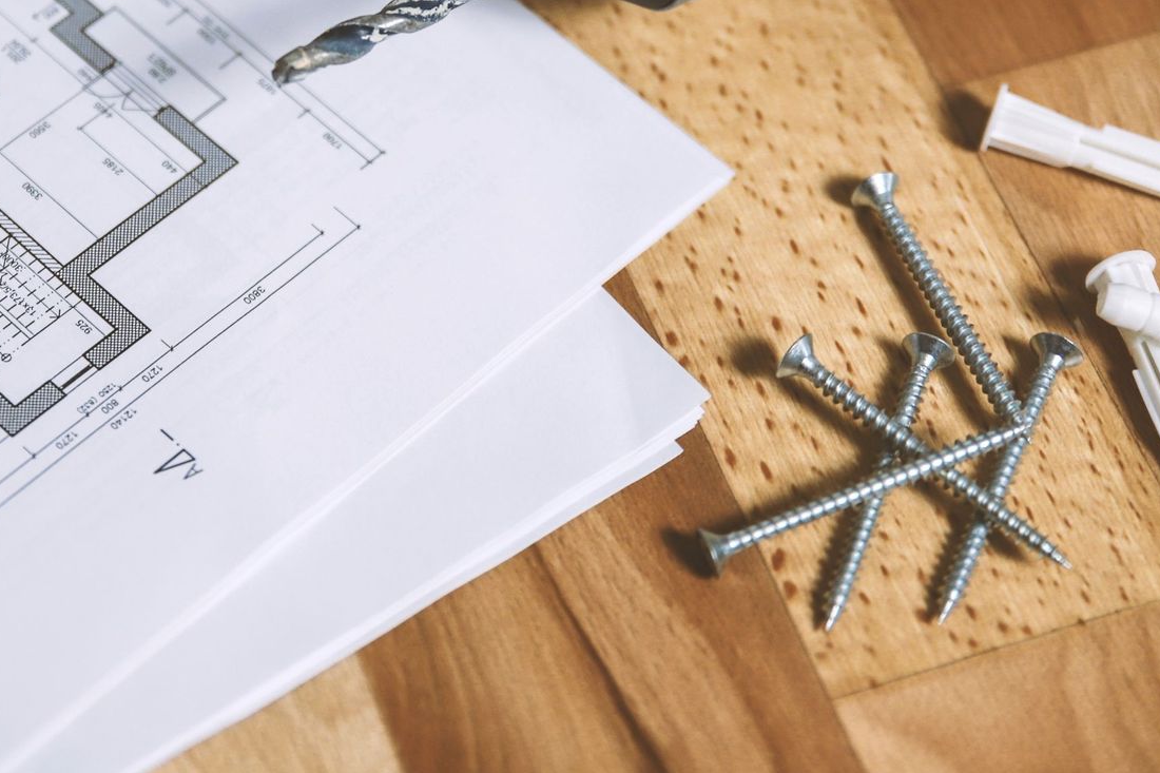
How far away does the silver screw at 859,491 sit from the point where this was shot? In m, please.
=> Somewhere near 0.312 metres.
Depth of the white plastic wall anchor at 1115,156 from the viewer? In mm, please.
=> 343 millimetres or so.
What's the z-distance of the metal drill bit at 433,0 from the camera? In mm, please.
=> 326 millimetres.
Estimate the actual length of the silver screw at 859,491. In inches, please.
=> Estimated 2.0 inches.
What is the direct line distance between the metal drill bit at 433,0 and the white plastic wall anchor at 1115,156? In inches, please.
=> Close to 4.7 inches.
